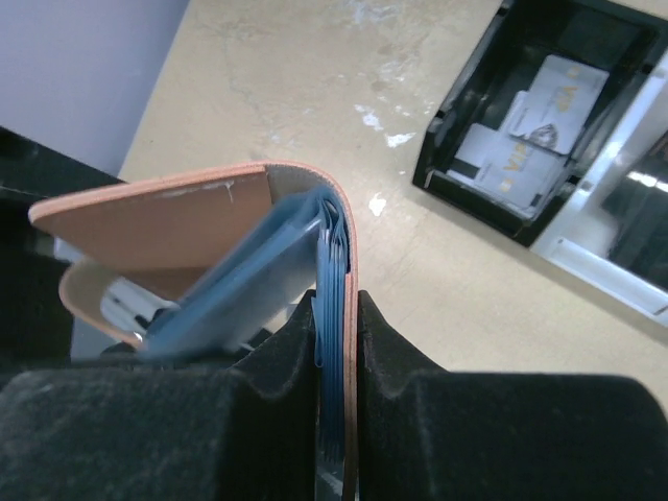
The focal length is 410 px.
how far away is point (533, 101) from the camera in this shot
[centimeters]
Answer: 36.6 centimetres
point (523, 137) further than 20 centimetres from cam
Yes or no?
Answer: yes
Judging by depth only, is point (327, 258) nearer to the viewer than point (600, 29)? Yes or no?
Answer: yes
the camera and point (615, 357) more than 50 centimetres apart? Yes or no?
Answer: no
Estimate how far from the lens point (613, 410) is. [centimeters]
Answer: 3.2 centimetres
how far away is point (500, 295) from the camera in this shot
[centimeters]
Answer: 38.8 centimetres
